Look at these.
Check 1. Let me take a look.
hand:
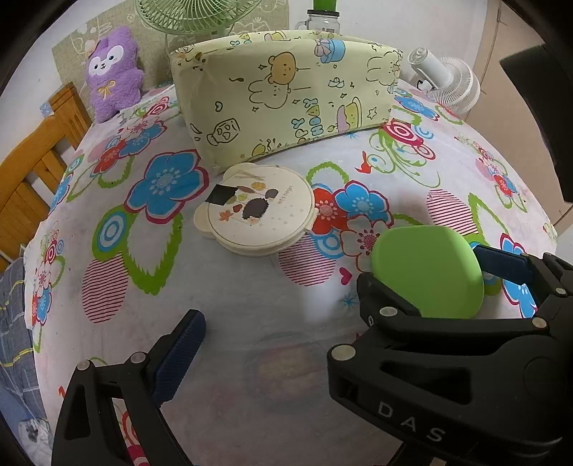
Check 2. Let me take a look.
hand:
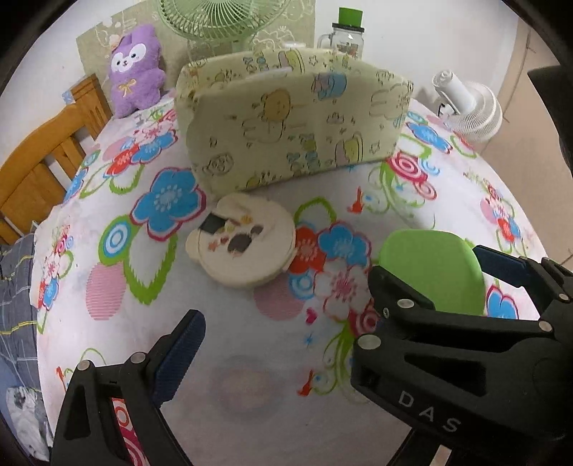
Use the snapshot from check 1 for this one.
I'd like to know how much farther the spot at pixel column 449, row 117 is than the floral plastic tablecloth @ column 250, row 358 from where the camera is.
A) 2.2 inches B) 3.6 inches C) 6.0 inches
C
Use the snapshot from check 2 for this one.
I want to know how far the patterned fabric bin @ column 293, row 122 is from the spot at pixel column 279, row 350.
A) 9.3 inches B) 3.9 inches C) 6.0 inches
C
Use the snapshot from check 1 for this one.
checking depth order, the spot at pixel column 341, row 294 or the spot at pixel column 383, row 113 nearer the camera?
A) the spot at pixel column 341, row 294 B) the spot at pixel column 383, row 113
A
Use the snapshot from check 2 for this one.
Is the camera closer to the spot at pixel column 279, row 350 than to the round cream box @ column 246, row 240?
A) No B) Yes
B
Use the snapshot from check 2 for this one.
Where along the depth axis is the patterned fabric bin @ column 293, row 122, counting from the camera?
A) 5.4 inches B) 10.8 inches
A
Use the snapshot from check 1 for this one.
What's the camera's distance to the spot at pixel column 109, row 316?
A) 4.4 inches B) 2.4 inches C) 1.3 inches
A
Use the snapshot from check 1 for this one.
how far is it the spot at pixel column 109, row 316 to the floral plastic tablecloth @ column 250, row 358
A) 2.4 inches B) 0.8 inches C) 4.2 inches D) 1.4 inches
C
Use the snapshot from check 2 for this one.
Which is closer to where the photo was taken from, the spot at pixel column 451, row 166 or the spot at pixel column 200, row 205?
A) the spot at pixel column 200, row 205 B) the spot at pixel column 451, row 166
A
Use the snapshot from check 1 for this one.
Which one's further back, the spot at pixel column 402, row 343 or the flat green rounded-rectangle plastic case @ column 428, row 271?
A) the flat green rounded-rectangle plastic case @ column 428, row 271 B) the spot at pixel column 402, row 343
A
